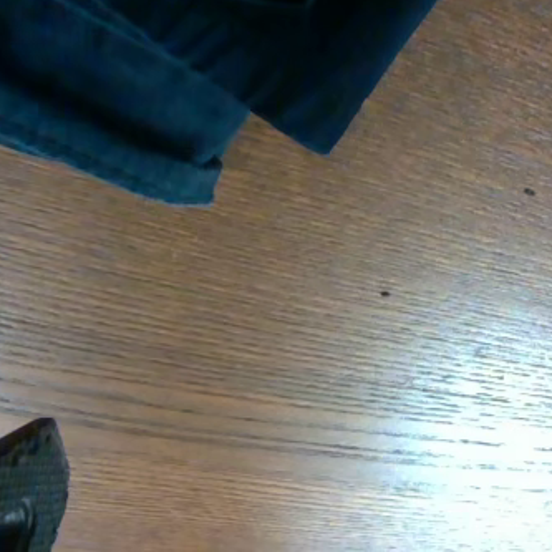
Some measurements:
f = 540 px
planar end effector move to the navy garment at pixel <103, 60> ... 4.2 cm left, 6.1 cm up
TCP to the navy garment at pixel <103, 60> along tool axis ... 3.5 cm
